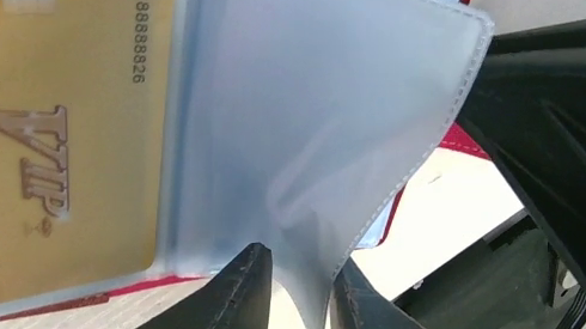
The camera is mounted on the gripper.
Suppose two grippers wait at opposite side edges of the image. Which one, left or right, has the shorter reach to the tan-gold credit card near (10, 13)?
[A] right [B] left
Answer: B
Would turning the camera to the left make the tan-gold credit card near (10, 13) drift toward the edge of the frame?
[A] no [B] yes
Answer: A
